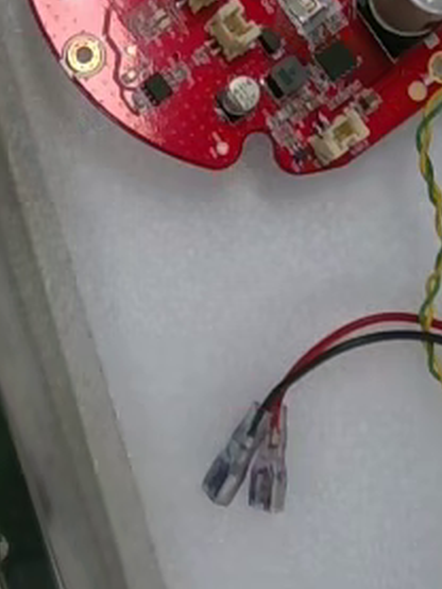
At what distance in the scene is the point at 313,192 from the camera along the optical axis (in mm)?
179

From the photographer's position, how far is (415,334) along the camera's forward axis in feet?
0.595

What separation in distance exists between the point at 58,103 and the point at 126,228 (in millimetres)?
30

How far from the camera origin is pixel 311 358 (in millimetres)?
181

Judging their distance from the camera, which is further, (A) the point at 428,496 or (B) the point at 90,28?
(A) the point at 428,496

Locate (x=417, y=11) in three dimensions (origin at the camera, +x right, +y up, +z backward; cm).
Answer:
(3.4, 4.9, -15.5)

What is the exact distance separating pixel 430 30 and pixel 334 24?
0.057 feet

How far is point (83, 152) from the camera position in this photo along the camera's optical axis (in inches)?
6.88

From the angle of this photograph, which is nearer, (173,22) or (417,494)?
(173,22)

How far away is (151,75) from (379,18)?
0.044 metres

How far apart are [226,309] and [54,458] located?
0.048 m

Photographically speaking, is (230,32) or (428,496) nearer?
(230,32)

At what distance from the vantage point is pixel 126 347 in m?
0.179

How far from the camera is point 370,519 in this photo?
0.611 ft

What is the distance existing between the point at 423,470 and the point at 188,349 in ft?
0.186

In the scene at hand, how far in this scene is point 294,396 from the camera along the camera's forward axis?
183mm

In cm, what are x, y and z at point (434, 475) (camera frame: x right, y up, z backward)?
(4.5, -3.9, -18.6)

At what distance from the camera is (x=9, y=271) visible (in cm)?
17.1

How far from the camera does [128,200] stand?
0.176m

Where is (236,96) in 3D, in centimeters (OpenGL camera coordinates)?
(0.3, 3.6, -15.8)

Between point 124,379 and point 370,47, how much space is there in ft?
0.270
